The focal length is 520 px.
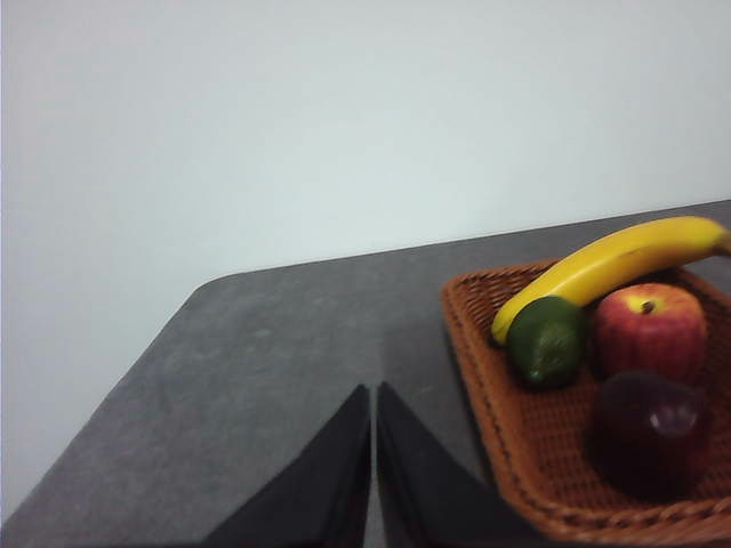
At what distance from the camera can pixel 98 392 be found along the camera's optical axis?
819 mm

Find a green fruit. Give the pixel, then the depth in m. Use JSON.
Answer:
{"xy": [547, 340], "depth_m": 0.362}

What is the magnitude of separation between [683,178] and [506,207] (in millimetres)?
248

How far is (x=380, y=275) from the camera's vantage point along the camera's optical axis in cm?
67.9

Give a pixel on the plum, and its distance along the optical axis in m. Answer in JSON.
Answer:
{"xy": [648, 432], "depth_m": 0.260}

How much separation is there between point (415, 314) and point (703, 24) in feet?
1.716

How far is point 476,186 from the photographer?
2.365 ft

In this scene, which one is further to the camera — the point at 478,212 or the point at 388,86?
the point at 478,212

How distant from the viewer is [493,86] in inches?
26.41

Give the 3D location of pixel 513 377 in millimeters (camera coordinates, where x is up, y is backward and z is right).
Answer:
(-78, -395, 106)

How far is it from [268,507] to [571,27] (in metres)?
0.716

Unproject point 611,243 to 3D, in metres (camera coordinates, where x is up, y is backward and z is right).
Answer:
(0.025, -0.422, 0.192)

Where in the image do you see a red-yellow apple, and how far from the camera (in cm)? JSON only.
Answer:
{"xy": [648, 331], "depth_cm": 32.8}

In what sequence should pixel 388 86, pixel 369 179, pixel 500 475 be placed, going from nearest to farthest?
1. pixel 500 475
2. pixel 388 86
3. pixel 369 179

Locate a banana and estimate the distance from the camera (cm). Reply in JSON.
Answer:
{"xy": [610, 267], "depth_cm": 41.3}

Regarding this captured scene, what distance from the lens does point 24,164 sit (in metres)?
0.692

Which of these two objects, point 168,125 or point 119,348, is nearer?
point 168,125

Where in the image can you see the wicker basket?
(493, 378)

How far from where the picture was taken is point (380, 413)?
107mm

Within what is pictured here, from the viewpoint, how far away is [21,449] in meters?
0.850

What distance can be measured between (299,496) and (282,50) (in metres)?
0.662

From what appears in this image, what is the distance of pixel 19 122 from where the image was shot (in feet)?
2.206
